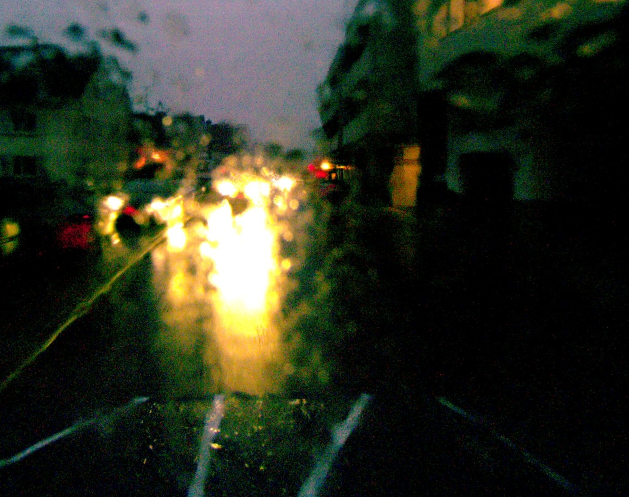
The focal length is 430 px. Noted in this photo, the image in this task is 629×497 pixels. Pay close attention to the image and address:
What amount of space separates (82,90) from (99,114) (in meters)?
3.61

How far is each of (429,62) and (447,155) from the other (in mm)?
3265

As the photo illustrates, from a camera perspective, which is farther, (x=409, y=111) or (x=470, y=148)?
(x=409, y=111)

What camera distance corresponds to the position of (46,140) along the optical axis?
20.8 m

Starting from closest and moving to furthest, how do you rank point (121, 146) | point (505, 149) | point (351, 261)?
1. point (351, 261)
2. point (505, 149)
3. point (121, 146)

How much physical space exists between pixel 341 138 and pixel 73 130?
729 inches

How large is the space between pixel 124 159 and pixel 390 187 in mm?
18411

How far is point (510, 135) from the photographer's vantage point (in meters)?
11.8

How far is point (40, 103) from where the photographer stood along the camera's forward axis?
20395 millimetres

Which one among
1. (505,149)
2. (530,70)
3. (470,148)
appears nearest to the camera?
(530,70)

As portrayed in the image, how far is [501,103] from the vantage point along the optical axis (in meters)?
12.0

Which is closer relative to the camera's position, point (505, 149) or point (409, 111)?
point (505, 149)

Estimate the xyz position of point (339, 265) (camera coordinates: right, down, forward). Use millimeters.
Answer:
(394, 304, 8757)

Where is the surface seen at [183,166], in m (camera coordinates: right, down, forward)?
(-14.66, -8.94, 45.70)

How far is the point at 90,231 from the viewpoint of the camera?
19.9 ft

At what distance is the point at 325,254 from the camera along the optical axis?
32.2ft

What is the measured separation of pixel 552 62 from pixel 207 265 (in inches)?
342

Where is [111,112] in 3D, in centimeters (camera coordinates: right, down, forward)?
(-1358, -895, 2611)

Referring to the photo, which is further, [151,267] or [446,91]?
[446,91]

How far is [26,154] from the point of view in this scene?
20.8m

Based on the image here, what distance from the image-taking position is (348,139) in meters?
26.9

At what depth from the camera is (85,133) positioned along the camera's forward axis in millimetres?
23617

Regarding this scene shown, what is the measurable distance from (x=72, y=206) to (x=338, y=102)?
92.0 feet
